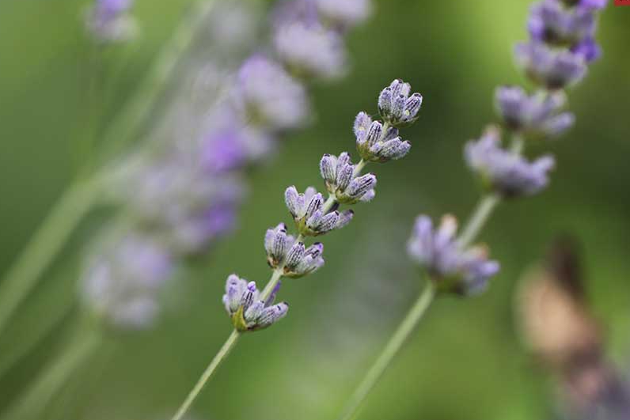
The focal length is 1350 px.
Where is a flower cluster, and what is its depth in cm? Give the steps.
Pixel: (318, 215)
Endpoints: (235, 327), (408, 85)
Size in the image = sqrt((408 - 235)**2 + (327 - 85)**2) = 297 px
Real size ~ 4.7 cm
Depth = focal length * real size / size in the image = 1350 * 4.7 / 297 = 21.4 cm
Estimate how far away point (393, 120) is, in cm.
20.9
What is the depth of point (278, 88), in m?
0.293
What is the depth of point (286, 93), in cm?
29.3
